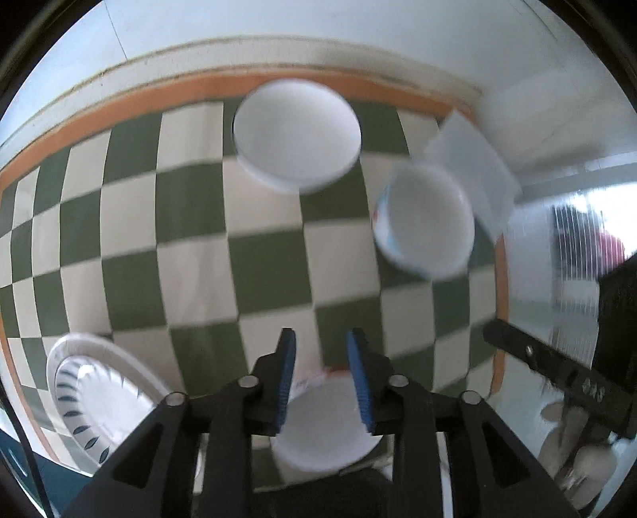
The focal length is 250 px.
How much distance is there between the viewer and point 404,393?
0.219 ft

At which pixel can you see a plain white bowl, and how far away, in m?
(297, 136), 0.202 m

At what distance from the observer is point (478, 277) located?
313 mm

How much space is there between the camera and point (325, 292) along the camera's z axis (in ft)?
0.81

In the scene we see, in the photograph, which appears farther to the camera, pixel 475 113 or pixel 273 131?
pixel 475 113

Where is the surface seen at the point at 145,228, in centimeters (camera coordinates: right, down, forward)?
(-17.4, -4.1, 19.5)

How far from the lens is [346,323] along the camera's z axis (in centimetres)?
25.1

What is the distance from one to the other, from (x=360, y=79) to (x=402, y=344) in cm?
35.6

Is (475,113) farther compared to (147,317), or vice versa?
(475,113)

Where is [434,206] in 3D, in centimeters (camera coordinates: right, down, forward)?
(11.7, -6.6, 22.7)

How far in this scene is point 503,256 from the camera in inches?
13.14

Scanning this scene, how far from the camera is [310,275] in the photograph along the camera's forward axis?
242mm

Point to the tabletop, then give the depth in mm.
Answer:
(191,239), 209 mm

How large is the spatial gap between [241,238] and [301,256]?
0.202 feet

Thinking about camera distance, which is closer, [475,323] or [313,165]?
[313,165]

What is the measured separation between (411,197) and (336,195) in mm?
78

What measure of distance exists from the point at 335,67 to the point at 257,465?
0.53 m

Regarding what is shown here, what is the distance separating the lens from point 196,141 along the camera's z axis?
0.680ft

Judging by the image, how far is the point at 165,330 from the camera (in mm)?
199
